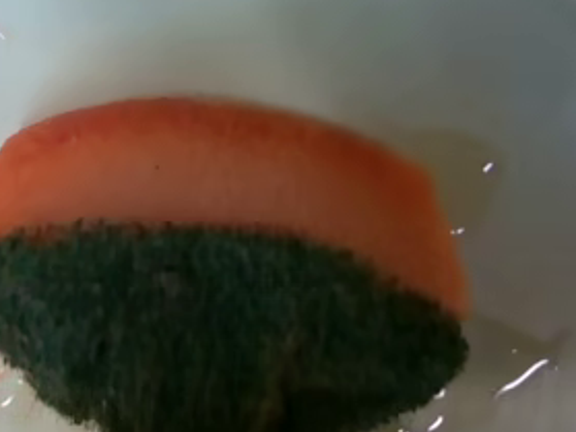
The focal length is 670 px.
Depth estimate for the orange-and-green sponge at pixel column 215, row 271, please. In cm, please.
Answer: Approximately 7.4 centimetres.
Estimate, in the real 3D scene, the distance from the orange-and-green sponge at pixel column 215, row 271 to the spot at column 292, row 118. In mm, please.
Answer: roughly 25 millimetres
